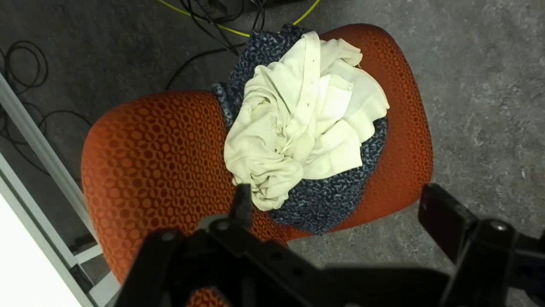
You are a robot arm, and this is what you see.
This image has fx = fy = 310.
<question>I'd like to know which is nearer the camera: pixel 110,13 or pixel 291,181.
Options: pixel 291,181 | pixel 110,13</question>
<answer>pixel 291,181</answer>
<question>So how far away from us is pixel 381,152 in this picture?
Options: 71.1 centimetres | 36.7 centimetres | 137.8 centimetres | 19.0 centimetres</question>
<answer>71.1 centimetres</answer>
<question>how much behind pixel 91,288 is pixel 157,75
Options: 62.2 centimetres | 97.8 centimetres</question>
<answer>62.2 centimetres</answer>
<question>Now find how far pixel 91,288 is from pixel 110,13.
Options: 111.5 centimetres | 333.0 centimetres | 64.6 centimetres | 192.7 centimetres</question>
<answer>111.5 centimetres</answer>
<question>What distance is pixel 349,46 from the camera at?
Options: 44.3 centimetres | 114.2 centimetres | 71.2 centimetres | 183.2 centimetres</question>
<answer>71.2 centimetres</answer>
